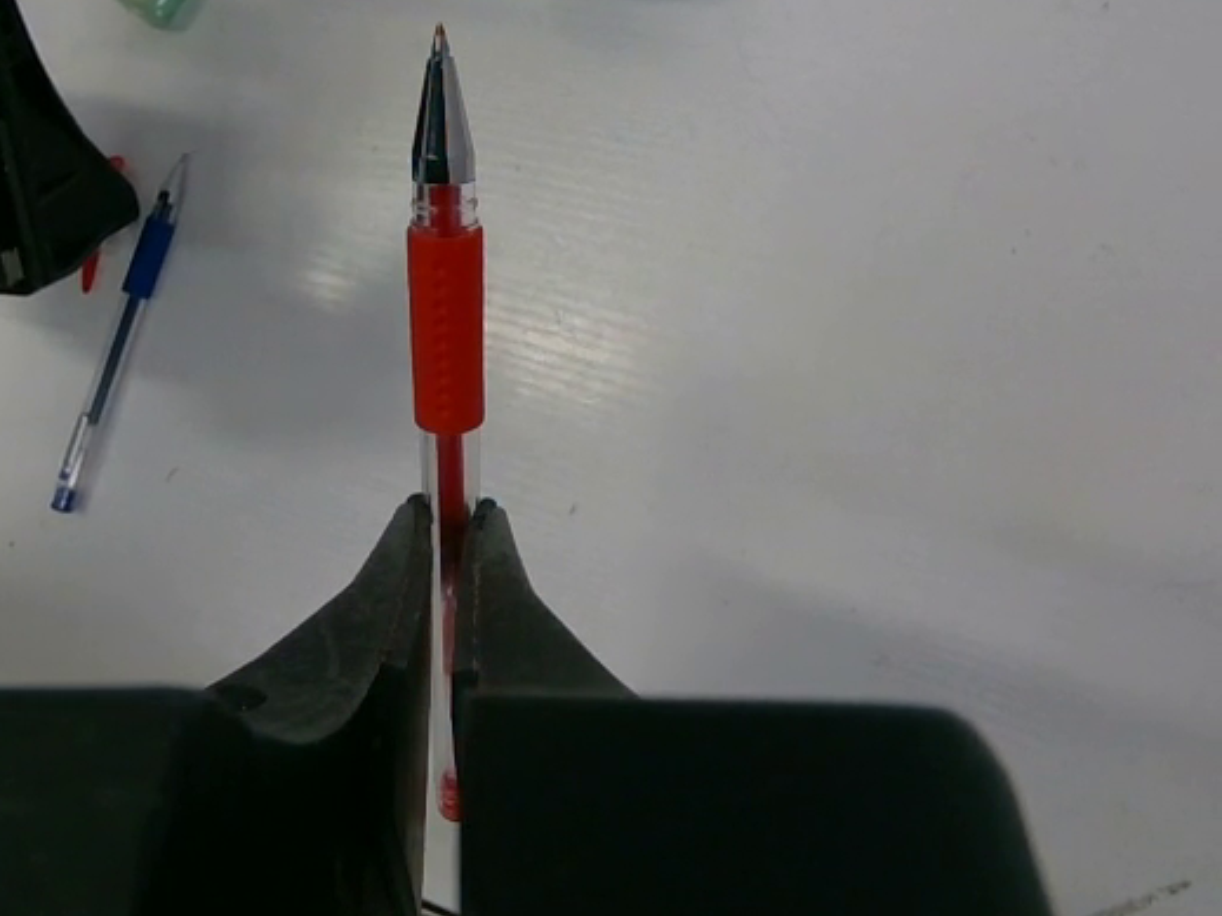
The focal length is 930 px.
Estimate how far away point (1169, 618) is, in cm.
25.0
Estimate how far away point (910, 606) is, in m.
0.27
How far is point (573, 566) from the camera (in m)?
0.29
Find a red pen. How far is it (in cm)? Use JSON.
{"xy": [446, 239], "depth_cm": 11.8}
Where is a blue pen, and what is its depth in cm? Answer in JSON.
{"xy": [156, 234], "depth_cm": 33.2}
